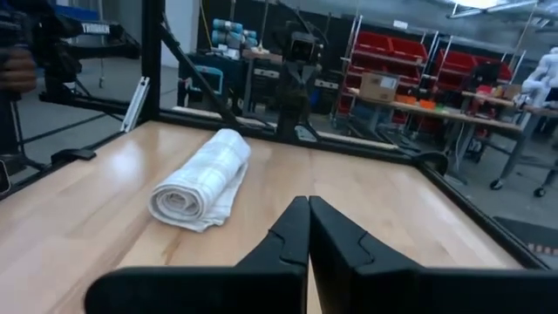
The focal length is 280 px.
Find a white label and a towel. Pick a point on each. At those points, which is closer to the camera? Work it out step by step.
White label: pixel (399, 24), depth ≈ 407.4 cm
Towel: pixel (193, 197), depth ≈ 35.6 cm
Comparison: 35.6 < 407.4
Closer: towel
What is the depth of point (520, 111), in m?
2.88
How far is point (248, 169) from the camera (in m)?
0.56
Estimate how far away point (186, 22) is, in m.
4.07
